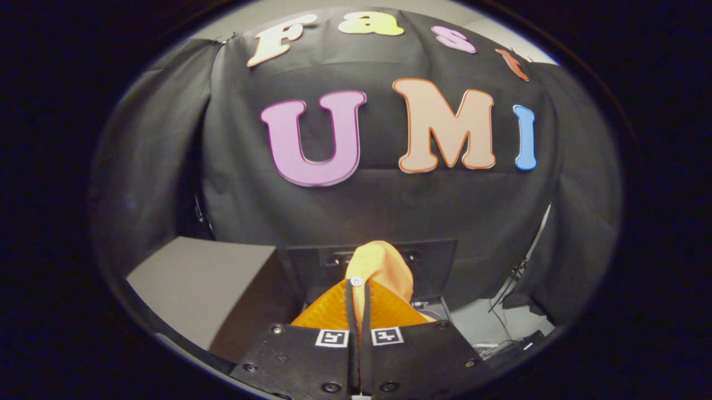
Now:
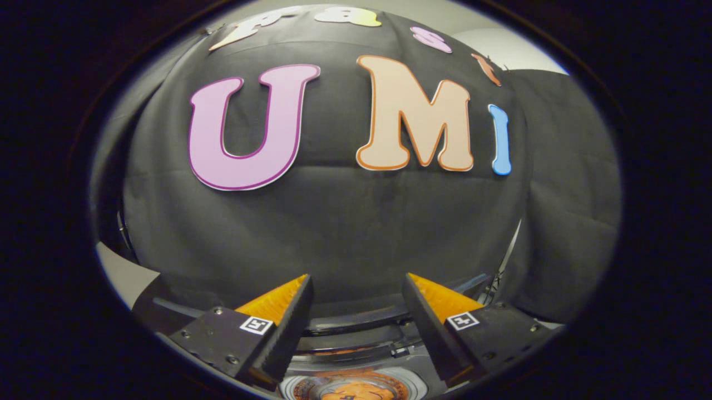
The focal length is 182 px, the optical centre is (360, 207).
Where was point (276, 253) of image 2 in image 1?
[346, 220]
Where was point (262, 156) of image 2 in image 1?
[334, 163]
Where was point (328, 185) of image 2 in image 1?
[378, 180]
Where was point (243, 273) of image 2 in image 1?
[322, 234]
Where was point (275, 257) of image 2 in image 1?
[345, 223]
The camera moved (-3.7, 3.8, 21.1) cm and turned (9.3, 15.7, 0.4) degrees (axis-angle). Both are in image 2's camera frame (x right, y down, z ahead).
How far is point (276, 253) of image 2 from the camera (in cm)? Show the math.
Match in image 1: (346, 220)
Lens distortion: too large to triangulate
Depth by eye ≈ 30.1 cm
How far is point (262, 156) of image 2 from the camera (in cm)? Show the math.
Match in image 1: (334, 163)
Lens distortion: too large to triangulate
Depth by eye ≈ 25.4 cm
